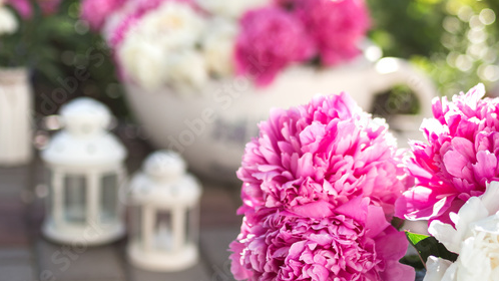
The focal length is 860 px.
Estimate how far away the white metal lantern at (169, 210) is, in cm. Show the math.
Edge pixels: (166, 150), (160, 271)
Real span ≈ 30.8 cm
Span in pixels = √((166 − 160)² + (271 − 150)²) = 121 px
Depth = focal length × real span ÷ span in pixels = 860 × 30.8 ÷ 121 = 218.9 cm
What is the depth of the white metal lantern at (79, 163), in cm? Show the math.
Edge pixels: (85, 98), (85, 245)
Real span ≈ 38.6 cm
Span in pixels = 245 − 98 = 147 px
Depth = focal length × real span ÷ span in pixels = 860 × 38.6 ÷ 147 = 225.8 cm
